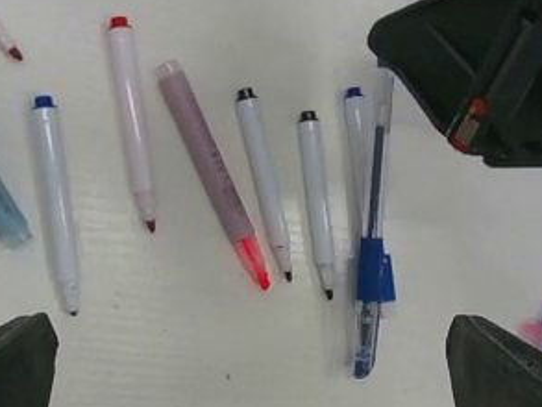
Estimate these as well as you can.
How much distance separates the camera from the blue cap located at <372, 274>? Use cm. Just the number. 34.0
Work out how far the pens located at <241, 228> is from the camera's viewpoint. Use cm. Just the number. 31.6
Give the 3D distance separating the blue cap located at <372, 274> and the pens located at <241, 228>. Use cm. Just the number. 6.9
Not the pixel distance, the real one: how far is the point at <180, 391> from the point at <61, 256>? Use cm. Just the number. 7.5
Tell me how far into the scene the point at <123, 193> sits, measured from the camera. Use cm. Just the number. 29.6
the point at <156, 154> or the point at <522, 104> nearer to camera point at <522, 104>
